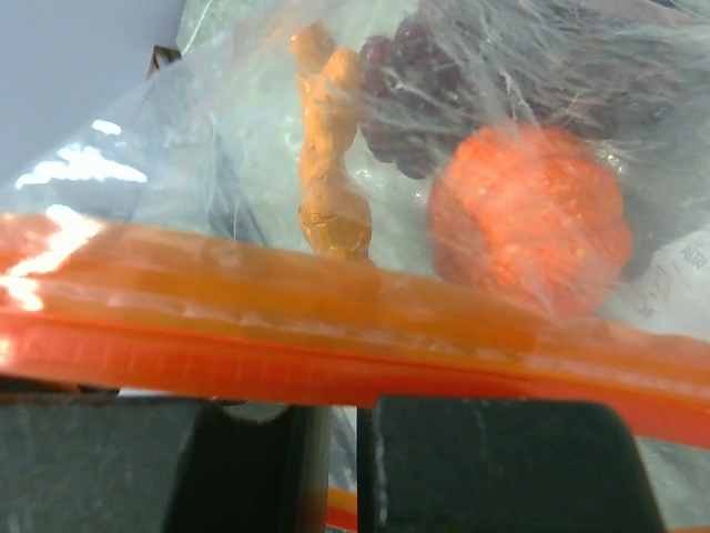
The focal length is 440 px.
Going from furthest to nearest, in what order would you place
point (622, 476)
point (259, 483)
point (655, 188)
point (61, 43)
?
point (61, 43), point (655, 188), point (259, 483), point (622, 476)

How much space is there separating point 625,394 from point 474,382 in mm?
29

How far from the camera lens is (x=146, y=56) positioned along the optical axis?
560 millimetres

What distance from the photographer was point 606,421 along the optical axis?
34 mm

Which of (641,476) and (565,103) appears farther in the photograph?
(565,103)

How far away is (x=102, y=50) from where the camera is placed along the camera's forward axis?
0.527 metres

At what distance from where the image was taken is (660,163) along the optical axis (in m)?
0.170

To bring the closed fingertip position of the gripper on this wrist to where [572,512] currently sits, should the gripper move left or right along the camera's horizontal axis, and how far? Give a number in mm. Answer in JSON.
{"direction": "right", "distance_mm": 19}

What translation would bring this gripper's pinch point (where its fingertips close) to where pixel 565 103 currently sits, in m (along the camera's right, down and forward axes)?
(0.091, -0.087, 0.035)

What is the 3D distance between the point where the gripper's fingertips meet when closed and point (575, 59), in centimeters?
14.5

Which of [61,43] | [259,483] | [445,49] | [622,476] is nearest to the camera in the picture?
[622,476]

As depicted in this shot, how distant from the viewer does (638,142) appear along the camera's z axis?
0.574 feet

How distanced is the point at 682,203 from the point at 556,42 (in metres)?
0.084

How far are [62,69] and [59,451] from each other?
641 mm

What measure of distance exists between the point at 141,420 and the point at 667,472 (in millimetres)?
214

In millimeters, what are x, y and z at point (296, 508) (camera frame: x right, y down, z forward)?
(-10, 38, 68)

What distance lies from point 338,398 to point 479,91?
0.166 metres

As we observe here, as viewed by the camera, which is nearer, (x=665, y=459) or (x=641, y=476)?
(x=641, y=476)

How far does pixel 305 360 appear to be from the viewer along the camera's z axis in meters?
0.068

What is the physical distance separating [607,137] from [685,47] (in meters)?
0.039

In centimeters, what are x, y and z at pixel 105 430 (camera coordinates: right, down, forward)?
(-1.9, 1.2, 3.2)

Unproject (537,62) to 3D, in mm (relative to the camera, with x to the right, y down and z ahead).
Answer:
(75, -87, 188)

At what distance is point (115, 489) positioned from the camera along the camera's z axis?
1.17 inches

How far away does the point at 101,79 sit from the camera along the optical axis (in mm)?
551

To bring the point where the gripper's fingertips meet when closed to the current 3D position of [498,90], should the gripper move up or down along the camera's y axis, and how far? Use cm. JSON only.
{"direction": "up", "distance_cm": 9.5}

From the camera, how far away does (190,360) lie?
0.066 metres

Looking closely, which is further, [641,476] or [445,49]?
[445,49]
